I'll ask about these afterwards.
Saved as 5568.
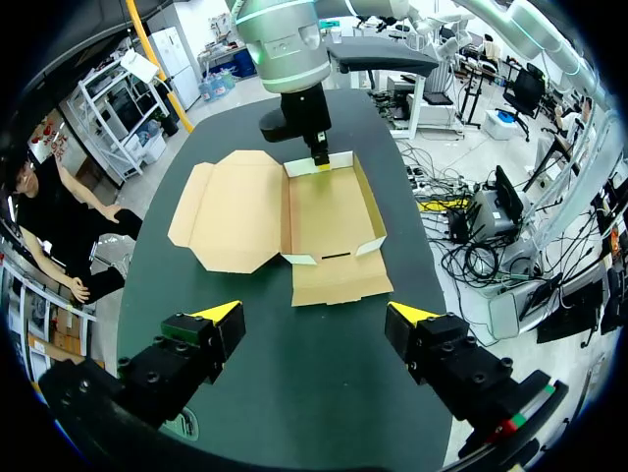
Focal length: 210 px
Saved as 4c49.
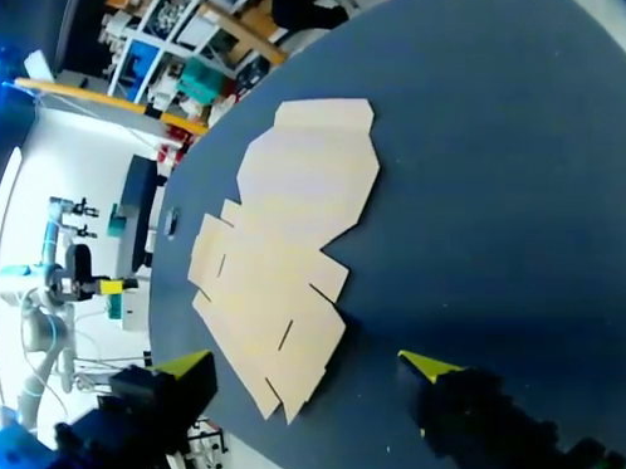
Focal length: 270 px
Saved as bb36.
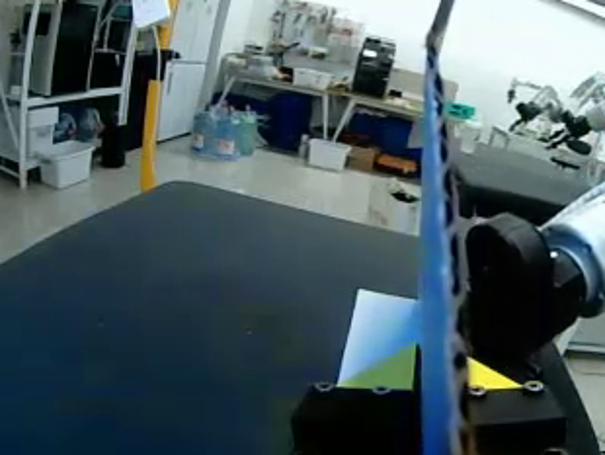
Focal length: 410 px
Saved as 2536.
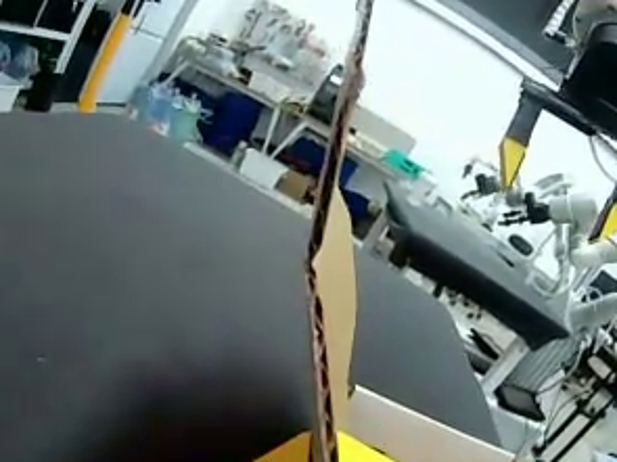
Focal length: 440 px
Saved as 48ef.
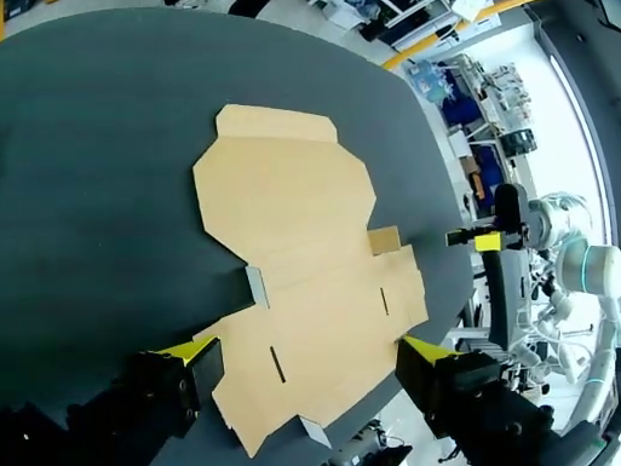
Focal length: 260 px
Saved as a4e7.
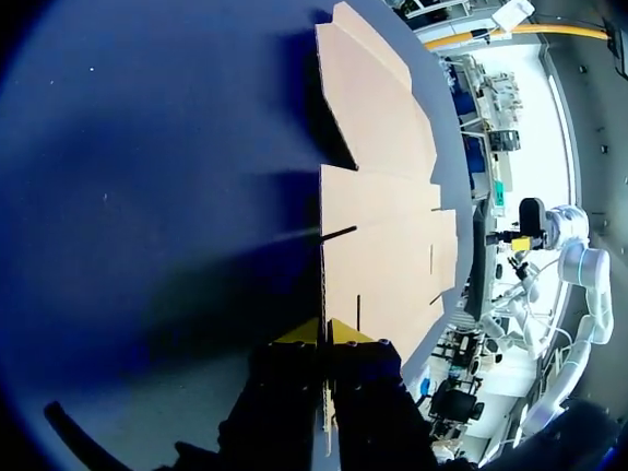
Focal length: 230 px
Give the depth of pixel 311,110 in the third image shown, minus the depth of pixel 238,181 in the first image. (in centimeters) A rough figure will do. 411
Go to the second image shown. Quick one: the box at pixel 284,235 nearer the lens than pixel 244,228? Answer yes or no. Yes
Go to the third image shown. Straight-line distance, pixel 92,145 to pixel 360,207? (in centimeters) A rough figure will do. 223
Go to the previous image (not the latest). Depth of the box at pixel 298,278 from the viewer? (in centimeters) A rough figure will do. 27
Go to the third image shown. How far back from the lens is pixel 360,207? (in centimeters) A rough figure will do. 321
